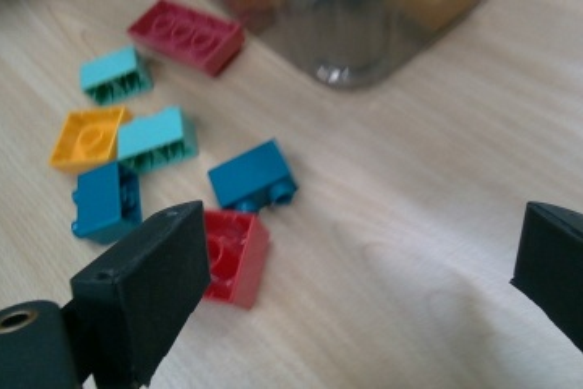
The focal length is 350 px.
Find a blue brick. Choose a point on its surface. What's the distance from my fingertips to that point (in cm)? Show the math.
Where the fingertips would meet: at (360, 214), depth ≈ 11.2 cm
Blue brick: at (253, 183), depth ≈ 14.1 cm
Forward = object depth - fingertip depth = 14.1 - 11.2 = 2.9 cm
Right of the fingertips ≈ -4.0 cm
Down from the fingertips ≈ -1.1 cm
Distance = √(forward² + right² + down²) = √(2.9² + (-4.0)² + (-1.1)²) = 5.1 cm
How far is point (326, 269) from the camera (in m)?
0.136
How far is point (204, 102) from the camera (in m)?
0.184
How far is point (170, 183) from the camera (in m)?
0.165
